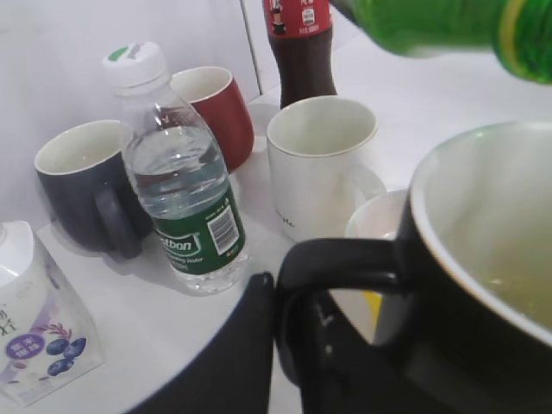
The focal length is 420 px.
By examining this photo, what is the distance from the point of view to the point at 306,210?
306 mm

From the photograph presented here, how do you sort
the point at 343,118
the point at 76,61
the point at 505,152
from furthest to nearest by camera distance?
the point at 76,61 > the point at 343,118 > the point at 505,152

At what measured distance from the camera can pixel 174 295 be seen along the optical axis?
31.7 centimetres

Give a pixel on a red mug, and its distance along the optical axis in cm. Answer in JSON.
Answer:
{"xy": [215, 103], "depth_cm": 39.1}

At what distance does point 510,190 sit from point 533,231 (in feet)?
0.054

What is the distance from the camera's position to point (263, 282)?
0.110 m

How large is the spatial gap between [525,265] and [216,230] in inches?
7.23

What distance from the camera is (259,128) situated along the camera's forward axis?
1.642 ft

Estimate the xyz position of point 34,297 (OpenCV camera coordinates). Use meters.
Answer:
(-0.133, 0.057, 0.235)

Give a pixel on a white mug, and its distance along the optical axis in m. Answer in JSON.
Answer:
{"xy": [319, 164], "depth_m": 0.278}

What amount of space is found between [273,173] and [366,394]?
0.254 meters

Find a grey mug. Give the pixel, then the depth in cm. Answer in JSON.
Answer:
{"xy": [81, 185], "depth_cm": 31.7}

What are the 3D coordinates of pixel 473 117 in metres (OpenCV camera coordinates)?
(0.201, -0.077, 0.437)

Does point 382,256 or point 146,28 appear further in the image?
point 146,28

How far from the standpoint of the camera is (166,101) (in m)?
0.241

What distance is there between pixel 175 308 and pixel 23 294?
0.339ft

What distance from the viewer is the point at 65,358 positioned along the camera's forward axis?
0.262 meters

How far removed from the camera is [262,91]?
0.570m

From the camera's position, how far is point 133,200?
328 millimetres

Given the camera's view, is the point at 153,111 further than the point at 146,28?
No

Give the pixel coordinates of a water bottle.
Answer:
(181, 197)
